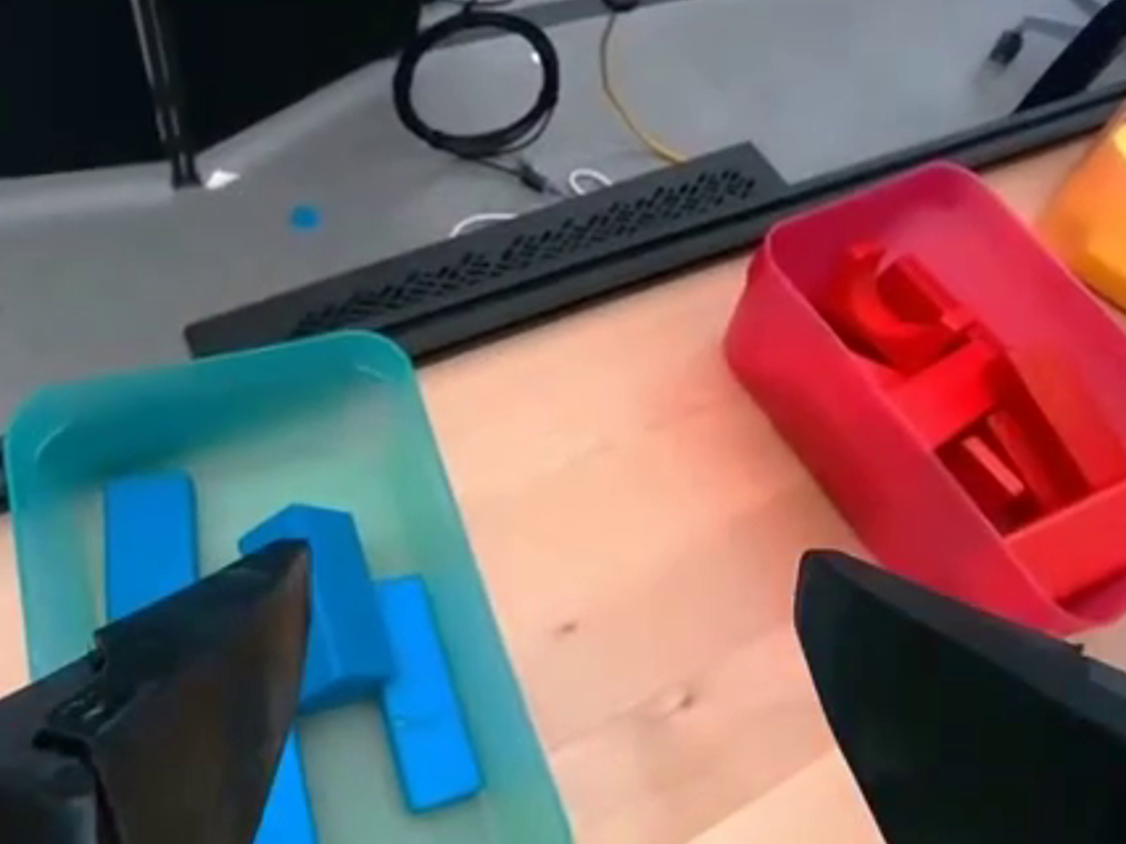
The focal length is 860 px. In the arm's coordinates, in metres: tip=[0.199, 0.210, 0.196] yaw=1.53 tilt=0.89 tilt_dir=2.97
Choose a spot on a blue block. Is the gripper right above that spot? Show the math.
Blue block: at (417, 697)
Spot straight below the gripper: (416, 805)
Offset right in the picture ≈ -0.001 m
Offset up in the picture ≈ 0.032 m
Picture right, in the arm's axes = (cos(yaw), sin(yaw)) = (cos(1.53), sin(1.53)) = (0.041, 0.999)
Picture up, in the arm's axes = (-sin(yaw), cos(yaw)) = (-0.999, 0.041)
Move = offset right * picture right + offset up * picture up = -0.001 * (0.041, 0.999) + 0.032 * (-0.999, 0.041) = (-0.032, 0.000) m
Target = tip + move = (0.199, 0.210) + (-0.032, 0.000) = (0.167, 0.210) m
Length of the move = sqrt((-0.032)^2 + 0.000^2) = 0.032 m
Lined up (within 0.02 m)? 0.032 >= 0.02, so no
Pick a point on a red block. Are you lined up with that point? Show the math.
Red block: at (1122, 526)
Spot straight below the gripper: (416, 805)
Offset right in the picture ≈ 0.261 m
Offset up in the picture ≈ 0.099 m
Picture right, in the arm's axes = (cos(yaw), sin(yaw)) = (cos(1.53), sin(1.53)) = (0.041, 0.999)
Picture up, in the arm's axes = (-sin(yaw), cos(yaw)) = (-0.999, 0.041)
Move = offset right * picture right + offset up * picture up = 0.261 * (0.041, 0.999) + 0.099 * (-0.999, 0.041) = (-0.088, 0.265) m
Target = tip + move = (0.199, 0.210) + (-0.088, 0.265) = (0.111, 0.475) m
Length of the move = sqrt((-0.088)^2 + 0.265^2) = 0.279 m
Lined up (within 0.02 m)? 0.279 >= 0.02, so no
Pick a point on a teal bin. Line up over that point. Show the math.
Teal bin: at (291, 423)
Spot straight below the gripper: (416, 805)
Offset right in the picture ≈ -0.053 m
Offset up in the picture ≈ 0.132 m
Picture right, in the arm's axes = (cos(yaw), sin(yaw)) = (cos(1.53), sin(1.53)) = (0.041, 0.999)
Picture up, in the arm's axes = (-sin(yaw), cos(yaw)) = (-0.999, 0.041)
Move = offset right * picture right + offset up * picture up = -0.053 * (0.041, 0.999) + 0.132 * (-0.999, 0.041) = (-0.134, -0.048) m
Target = tip + move = (0.199, 0.210) + (-0.134, -0.048) = (0.065, 0.162) m
Length of the move = sqrt((-0.134)^2 + (-0.048)^2) = 0.142 m
Lined up before the move (within 0.02 m)? 0.142 >= 0.02, so no
